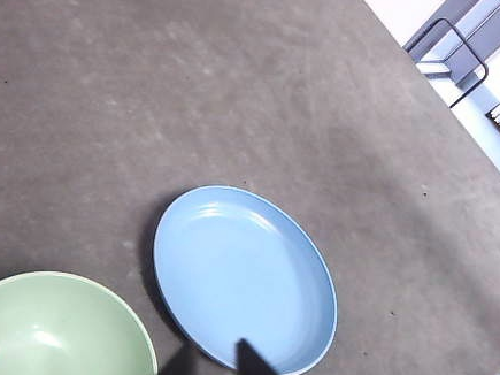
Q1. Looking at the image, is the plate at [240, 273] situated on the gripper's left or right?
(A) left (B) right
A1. (B)

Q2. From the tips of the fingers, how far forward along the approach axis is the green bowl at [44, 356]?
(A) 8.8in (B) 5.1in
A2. (A)

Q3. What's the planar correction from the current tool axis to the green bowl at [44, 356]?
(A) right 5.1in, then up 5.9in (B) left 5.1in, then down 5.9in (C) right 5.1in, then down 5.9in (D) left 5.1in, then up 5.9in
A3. (B)

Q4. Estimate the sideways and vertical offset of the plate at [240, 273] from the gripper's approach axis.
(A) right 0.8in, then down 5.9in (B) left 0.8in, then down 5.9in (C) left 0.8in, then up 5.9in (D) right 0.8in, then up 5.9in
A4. (A)

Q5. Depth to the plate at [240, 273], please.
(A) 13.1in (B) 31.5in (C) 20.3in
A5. (C)

